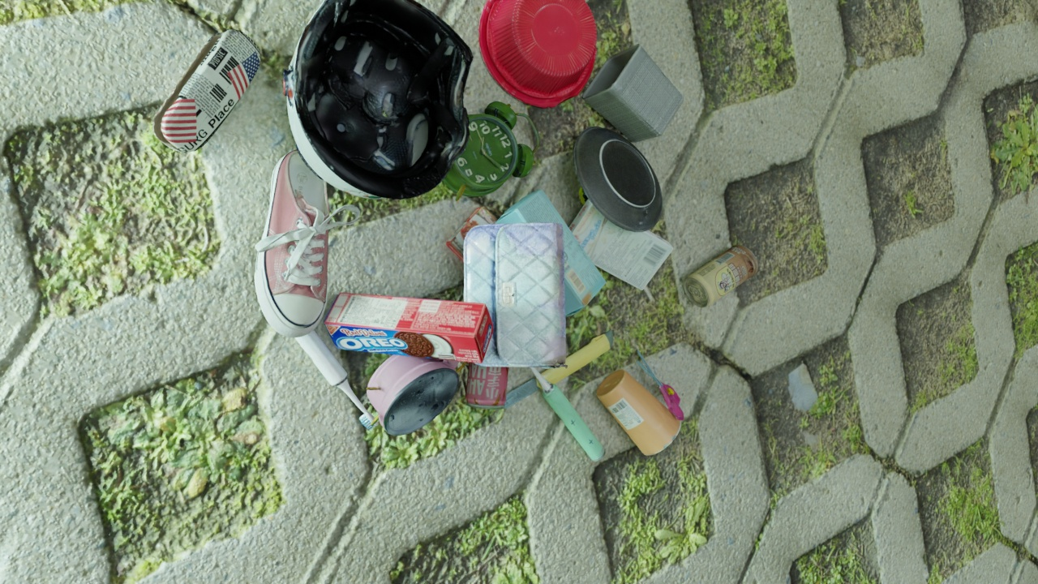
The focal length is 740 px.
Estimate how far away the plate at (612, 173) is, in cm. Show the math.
Edge pixels: (578, 137), (657, 221)
Real size across the line of sight ~ 17.2 cm
Size in pixels = sqrt((657 - 578)**2 + (221 - 137)**2) = 115 px
Distance from the camera = focal length * real size / size in pixels = 740 * 17.2 / 115 = 110.7 cm
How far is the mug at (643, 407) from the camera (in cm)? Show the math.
Edge pixels: (604, 378), (669, 445)
Real size across the line of sight ~ 14.2 cm
Size in pixels = sqrt((669 - 604)**2 + (445 - 378)**2) = 93 px
Distance from the camera = focal length * real size / size in pixels = 740 * 14.2 / 93 = 113.0 cm
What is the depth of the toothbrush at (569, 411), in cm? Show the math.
Edge pixels: (532, 367), (600, 458)
Real size across the line of sight ~ 16.8 cm
Size in pixels = sqrt((600 - 532)**2 + (458 - 367)**2) = 114 px
Distance from the camera = focal length * real size / size in pixels = 740 * 16.8 / 114 = 109.1 cm
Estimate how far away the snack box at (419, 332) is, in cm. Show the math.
Edge pixels: (324, 319), (492, 337)
Real size across the line of sight ~ 21.3 cm
Size in pixels = sqrt((492 - 324)**2 + (337 - 319)**2) = 169 px
Distance from the camera = focal length * real size / size in pixels = 740 * 21.3 / 169 = 93.3 cm
